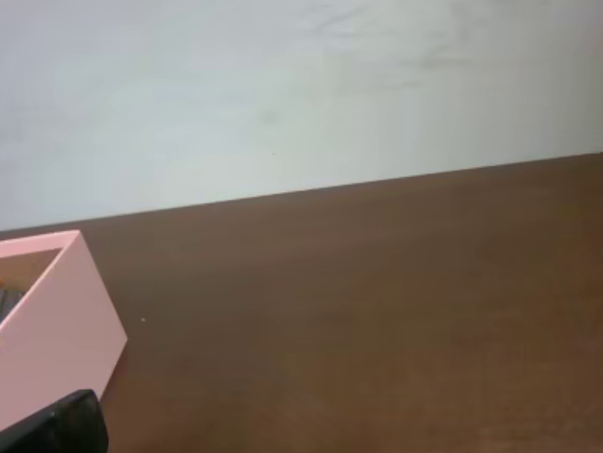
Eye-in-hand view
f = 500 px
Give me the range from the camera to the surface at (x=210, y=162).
Approximately 62.7 cm.

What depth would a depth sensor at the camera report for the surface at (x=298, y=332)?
Approximately 39.2 cm.

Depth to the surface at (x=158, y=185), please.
Close to 64.5 cm.

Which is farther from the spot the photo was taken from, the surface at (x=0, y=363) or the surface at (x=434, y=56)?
It's the surface at (x=434, y=56).

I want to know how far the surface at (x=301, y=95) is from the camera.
It's 58.1 cm away.

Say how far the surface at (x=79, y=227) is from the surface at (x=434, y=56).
I'd say 47.4 cm.

